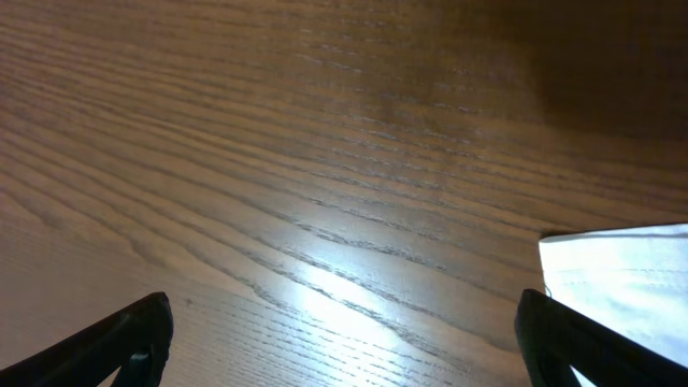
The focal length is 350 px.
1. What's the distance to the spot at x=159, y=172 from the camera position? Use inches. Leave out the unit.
8
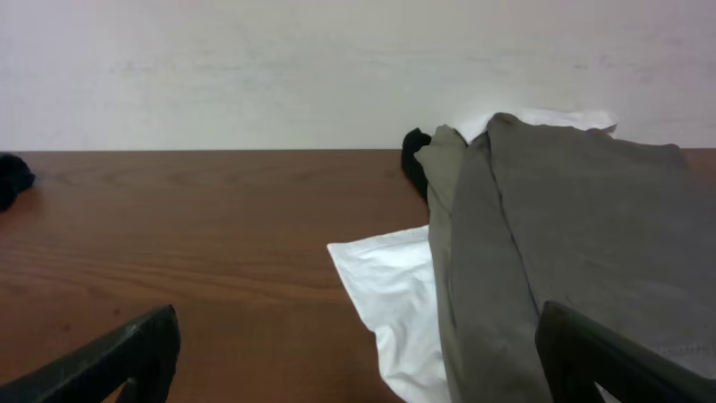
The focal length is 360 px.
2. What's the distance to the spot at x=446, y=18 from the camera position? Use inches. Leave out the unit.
20
